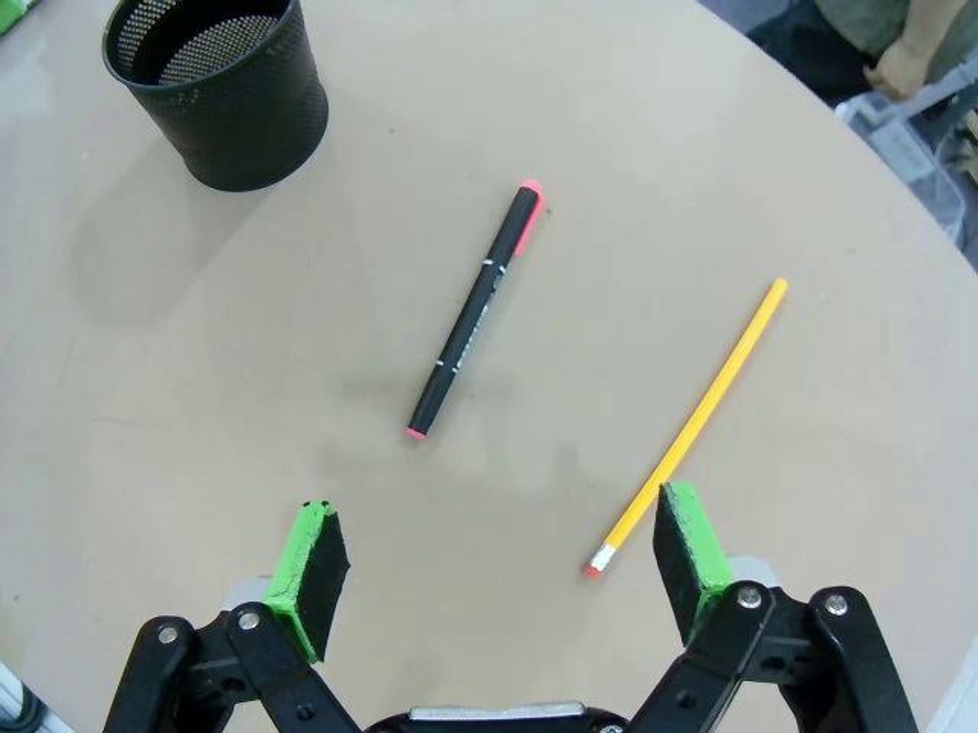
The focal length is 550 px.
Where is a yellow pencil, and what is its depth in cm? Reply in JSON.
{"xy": [696, 420], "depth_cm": 25.9}
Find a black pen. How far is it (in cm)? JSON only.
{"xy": [476, 313], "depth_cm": 24.4}
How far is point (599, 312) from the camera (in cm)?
26.0
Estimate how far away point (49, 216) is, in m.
0.225
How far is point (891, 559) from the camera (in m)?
0.275
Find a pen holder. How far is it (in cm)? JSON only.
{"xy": [222, 84], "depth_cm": 15.8}
